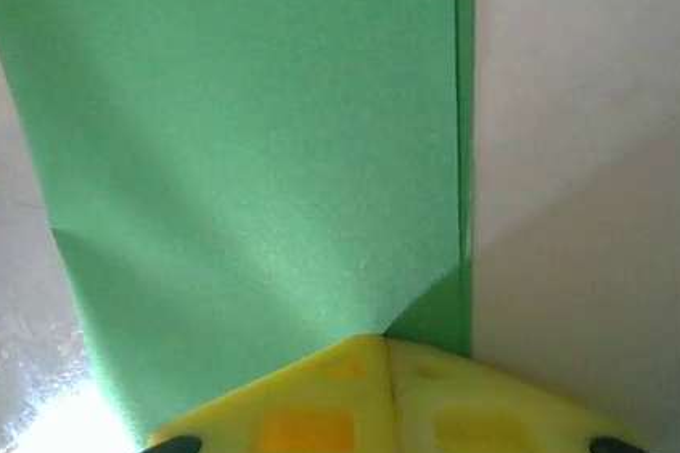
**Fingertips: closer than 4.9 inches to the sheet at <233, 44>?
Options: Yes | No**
Yes

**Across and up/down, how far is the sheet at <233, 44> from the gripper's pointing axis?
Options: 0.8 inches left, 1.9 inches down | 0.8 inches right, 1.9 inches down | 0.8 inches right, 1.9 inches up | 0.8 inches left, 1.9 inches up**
0.8 inches left, 1.9 inches up

